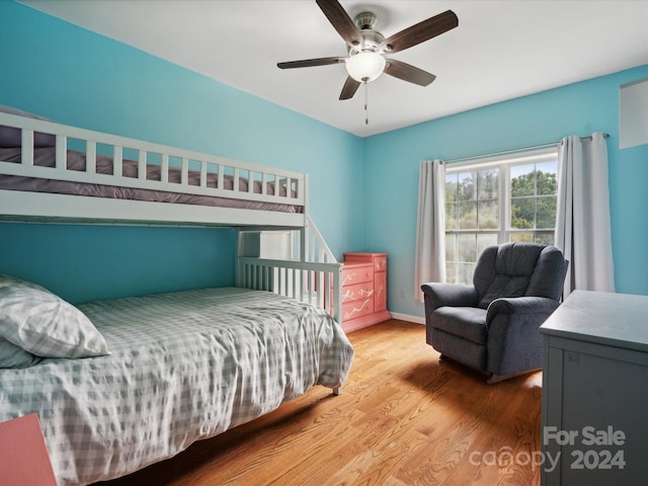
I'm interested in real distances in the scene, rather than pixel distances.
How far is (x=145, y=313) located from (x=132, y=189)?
721mm

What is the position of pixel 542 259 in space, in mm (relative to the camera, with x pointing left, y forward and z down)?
(-1669, 2402, 128)

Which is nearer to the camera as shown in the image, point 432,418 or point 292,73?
point 432,418

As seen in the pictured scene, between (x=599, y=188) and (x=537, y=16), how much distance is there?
1507mm

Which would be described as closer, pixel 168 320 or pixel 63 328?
pixel 63 328

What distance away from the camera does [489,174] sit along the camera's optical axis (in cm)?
341

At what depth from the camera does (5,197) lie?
1.19 meters

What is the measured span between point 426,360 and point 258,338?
1.65m

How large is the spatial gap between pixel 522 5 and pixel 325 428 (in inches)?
105

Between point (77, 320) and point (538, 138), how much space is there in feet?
12.2

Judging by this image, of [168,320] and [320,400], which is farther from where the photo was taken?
[320,400]

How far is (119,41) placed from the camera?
2291 millimetres

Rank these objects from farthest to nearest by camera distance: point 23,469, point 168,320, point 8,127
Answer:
point 168,320
point 8,127
point 23,469

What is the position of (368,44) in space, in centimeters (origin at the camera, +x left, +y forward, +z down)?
(-29, 206, -131)

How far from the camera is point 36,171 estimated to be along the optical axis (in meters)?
1.27

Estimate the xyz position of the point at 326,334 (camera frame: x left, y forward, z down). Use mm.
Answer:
(-15, 1916, 559)

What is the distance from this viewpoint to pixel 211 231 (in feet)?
9.29

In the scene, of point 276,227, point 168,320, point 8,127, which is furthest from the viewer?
point 276,227

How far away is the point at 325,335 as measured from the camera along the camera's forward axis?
6.26 ft

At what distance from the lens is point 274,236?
10.2ft

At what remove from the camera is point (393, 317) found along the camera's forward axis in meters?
4.03

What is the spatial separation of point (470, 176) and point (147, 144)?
10.6 ft

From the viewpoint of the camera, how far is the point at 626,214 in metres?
2.56
